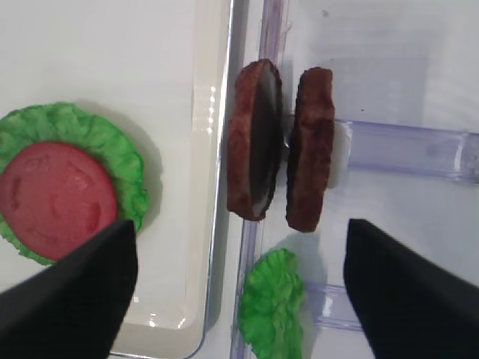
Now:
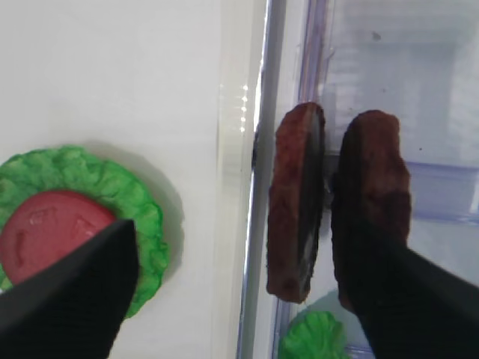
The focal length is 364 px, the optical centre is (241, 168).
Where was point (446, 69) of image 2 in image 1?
[382, 42]
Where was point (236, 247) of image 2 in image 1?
[208, 196]
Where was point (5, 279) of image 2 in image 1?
[3, 221]
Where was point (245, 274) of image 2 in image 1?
[215, 220]
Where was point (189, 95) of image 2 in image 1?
[168, 61]
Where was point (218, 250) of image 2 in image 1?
[193, 199]
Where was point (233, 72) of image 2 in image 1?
[205, 42]
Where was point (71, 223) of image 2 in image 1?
[63, 169]
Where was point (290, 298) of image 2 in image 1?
[245, 213]
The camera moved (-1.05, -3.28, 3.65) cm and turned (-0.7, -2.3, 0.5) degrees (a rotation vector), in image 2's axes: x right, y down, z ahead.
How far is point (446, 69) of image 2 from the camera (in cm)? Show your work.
Match in image 1: (382, 42)
Lens distortion: small
With the camera's turn undone = (382, 42) rotated by (0.7, 2.3, -0.5) degrees = (399, 34)
Shift in x = 399 - 446 = -47 px
Pixels from centre = 399 - 241 = 158 px
Depth = (focal length * move right - pixels from centre * move ahead) / shift = (364 * (-1.05) - 158 * 3.65) / (-47) = (-382.2 - 576.7) / (-47) = -958.9 / (-47) = 20.4 cm
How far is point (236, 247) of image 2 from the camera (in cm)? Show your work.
Match in image 1: (208, 196)
Lens distortion: small
With the camera's turn undone = (208, 196) rotated by (0.7, 2.3, -0.5) degrees = (223, 192)
Shift in y = 192 - 247 = -55 px
Pixels from centre = 192 - 168 = 24 px
Depth = (focal length * move down - pixels from centre * move ahead) / shift = (364 * (-3.28) - 24 * 3.65) / (-55) = (-1193.92 - 87.6) / (-55) = -1281.52 / (-55) = 23.3 cm
